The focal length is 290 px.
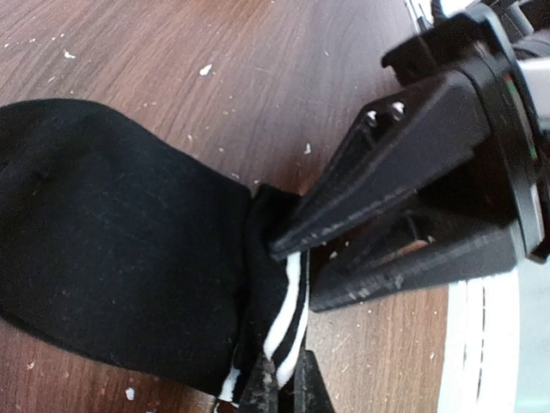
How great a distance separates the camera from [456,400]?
13.9cm

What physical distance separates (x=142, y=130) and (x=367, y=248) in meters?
0.10

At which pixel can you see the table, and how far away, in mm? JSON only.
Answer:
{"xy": [215, 77], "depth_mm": 126}

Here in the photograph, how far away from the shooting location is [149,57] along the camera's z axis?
0.369ft

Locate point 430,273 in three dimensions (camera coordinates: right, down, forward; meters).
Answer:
(0.048, 0.019, 0.084)

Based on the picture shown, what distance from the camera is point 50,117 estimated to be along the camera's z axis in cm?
7.9

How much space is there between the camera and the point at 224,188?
4.26 inches

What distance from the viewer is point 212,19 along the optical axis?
138mm

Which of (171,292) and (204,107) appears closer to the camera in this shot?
(171,292)

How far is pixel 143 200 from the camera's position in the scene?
9.1 cm

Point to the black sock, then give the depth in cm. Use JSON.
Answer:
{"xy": [112, 258], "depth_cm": 8.0}

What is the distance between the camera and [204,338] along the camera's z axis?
87 millimetres

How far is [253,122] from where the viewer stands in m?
0.13

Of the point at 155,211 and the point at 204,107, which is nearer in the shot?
the point at 155,211

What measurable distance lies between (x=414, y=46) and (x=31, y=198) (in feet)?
0.50

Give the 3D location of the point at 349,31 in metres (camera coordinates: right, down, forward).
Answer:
(0.055, -0.153, 0.204)

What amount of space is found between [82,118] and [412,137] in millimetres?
111

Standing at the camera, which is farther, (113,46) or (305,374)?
(113,46)

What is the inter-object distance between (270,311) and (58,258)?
7.1cm
